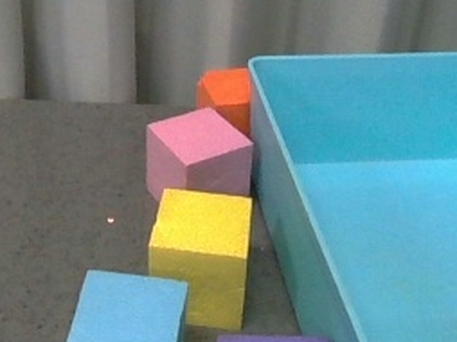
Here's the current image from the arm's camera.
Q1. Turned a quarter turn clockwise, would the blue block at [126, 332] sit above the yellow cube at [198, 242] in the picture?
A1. yes

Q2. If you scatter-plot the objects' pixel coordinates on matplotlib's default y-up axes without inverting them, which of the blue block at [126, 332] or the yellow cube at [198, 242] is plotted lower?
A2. the yellow cube

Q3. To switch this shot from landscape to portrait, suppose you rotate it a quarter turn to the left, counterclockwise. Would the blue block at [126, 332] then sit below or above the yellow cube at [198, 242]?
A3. below

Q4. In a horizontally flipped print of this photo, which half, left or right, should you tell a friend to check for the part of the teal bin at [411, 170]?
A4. left

